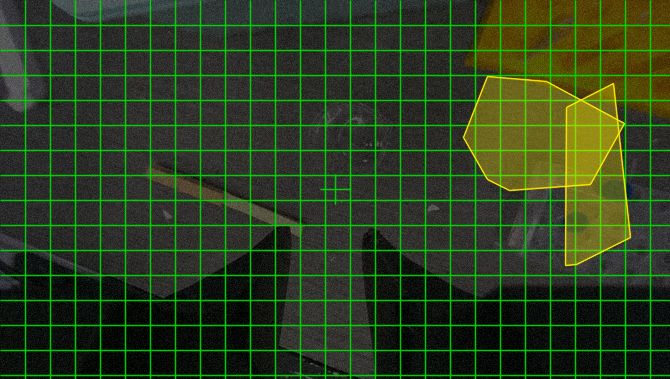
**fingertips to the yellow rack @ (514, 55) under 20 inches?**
Yes.

